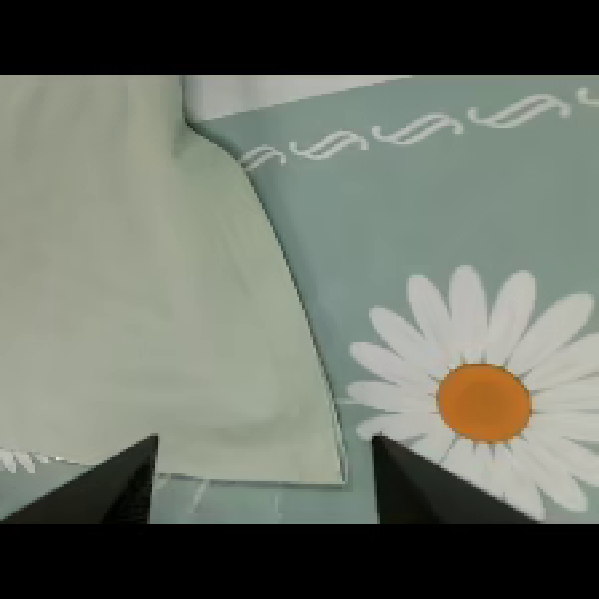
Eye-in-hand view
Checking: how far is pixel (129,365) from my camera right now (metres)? About 0.351 m
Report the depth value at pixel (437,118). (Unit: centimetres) About 22.9 cm
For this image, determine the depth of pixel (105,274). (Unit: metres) About 0.330 m
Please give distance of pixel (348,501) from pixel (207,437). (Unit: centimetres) About 8.6 cm
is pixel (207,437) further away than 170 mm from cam Yes
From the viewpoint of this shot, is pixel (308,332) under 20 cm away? No
